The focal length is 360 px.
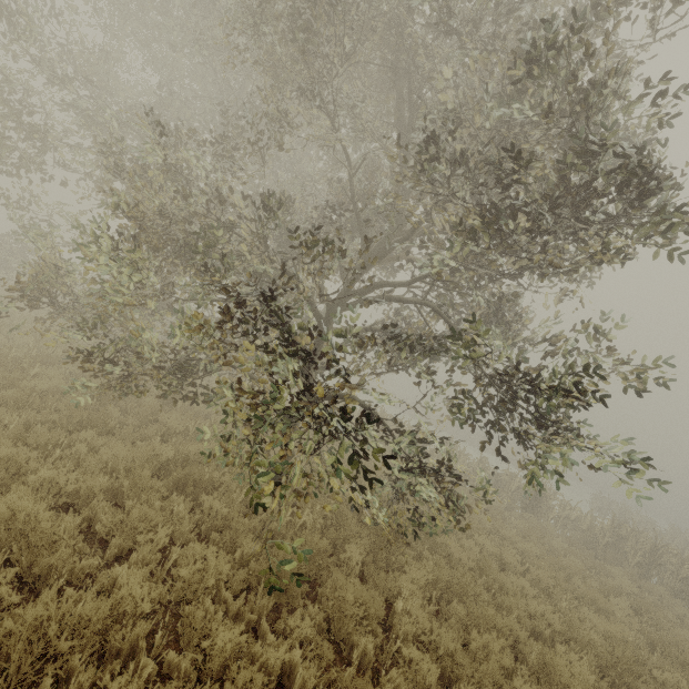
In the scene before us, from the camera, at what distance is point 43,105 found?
32.8 ft

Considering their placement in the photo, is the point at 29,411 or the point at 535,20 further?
the point at 29,411

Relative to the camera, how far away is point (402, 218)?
8000 mm

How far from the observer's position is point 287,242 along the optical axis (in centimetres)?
995

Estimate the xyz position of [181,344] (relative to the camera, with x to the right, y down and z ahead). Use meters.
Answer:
(-1.79, 0.00, 3.91)

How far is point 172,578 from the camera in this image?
15.2 ft

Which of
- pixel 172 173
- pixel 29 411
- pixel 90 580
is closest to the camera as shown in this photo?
pixel 90 580

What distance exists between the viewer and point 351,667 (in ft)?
14.3

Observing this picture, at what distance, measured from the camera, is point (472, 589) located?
649 cm

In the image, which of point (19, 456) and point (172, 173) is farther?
point (172, 173)

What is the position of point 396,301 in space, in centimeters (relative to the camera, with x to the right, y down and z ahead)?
(104, -87, 708)

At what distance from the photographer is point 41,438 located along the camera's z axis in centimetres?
559

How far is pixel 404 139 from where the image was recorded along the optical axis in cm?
799

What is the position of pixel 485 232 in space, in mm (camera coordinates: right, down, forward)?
(1769, -1409, 4451)

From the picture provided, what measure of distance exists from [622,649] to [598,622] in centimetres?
88

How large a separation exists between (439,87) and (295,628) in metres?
7.26

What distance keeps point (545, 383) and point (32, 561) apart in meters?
6.05

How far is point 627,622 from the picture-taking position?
856 cm

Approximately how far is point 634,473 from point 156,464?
7.57m

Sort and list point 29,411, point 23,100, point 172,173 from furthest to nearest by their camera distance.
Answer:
point 23,100 → point 172,173 → point 29,411

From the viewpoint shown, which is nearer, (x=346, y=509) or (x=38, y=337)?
(x=346, y=509)

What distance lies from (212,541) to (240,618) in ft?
4.73

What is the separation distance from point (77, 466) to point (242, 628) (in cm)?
419
